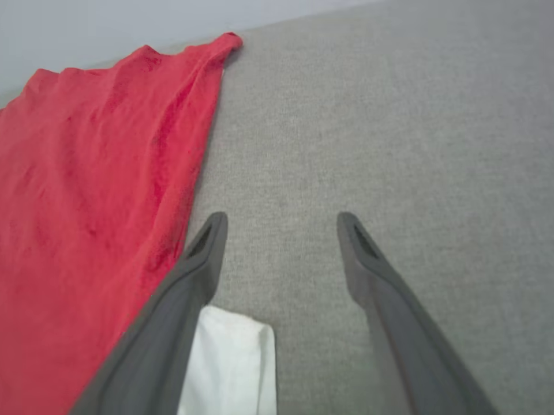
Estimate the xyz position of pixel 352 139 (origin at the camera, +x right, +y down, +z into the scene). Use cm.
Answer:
(5.5, -5.0, 20.5)

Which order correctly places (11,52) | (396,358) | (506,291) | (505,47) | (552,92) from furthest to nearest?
(11,52), (505,47), (552,92), (506,291), (396,358)

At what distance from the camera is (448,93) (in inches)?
8.43

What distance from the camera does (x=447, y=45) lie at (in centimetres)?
24.8

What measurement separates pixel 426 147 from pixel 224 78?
0.661 feet

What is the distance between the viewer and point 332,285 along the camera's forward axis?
158 millimetres

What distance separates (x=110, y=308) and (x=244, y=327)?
0.090 m

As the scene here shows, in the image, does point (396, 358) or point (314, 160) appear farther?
point (314, 160)

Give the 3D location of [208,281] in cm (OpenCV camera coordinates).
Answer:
(-2.1, 2.2, 8.6)

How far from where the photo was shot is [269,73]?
27.0cm

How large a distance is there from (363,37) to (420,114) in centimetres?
12.6

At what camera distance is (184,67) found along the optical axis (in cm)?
31.2

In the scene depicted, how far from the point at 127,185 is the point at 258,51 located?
0.650 feet

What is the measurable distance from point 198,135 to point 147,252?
0.105 m

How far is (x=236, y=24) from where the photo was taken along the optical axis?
0.493 m

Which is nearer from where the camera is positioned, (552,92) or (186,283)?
(186,283)

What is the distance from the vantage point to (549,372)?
12.0 centimetres

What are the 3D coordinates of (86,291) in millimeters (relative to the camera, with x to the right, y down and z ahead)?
(-126, 56, 185)

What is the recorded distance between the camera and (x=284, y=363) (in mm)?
145

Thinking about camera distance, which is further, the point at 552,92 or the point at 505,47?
the point at 505,47

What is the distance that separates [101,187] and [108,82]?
17.4cm

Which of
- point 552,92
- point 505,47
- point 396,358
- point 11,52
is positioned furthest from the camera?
point 11,52

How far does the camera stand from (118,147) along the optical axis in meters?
0.254
